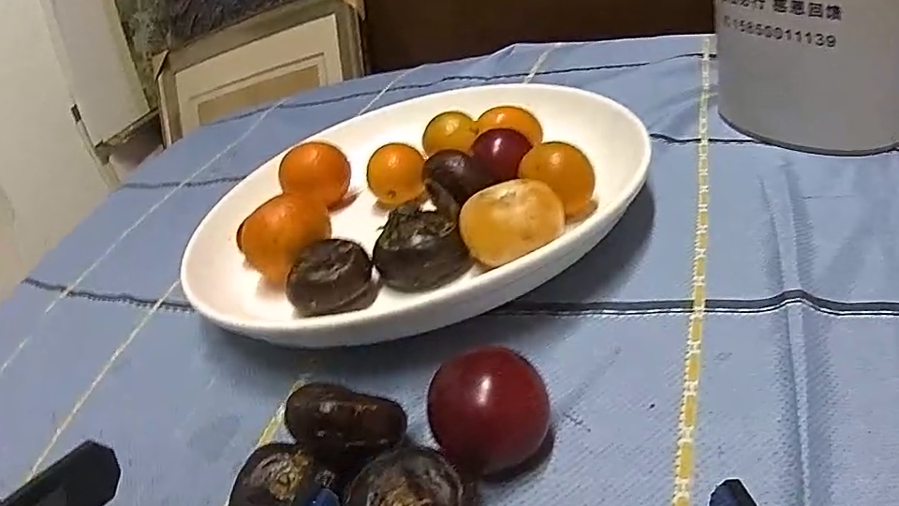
Keeping the cloth at (851, 411) where it is, which way must the round plum be moved to reach it, right or left?
Answer: right
Is the round plum under 90 millimeters wide? Reply YES or NO.
Answer: YES
